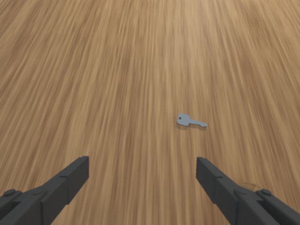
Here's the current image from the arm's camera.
from the fingertips, is the key under 10 inches away
True or false?
true
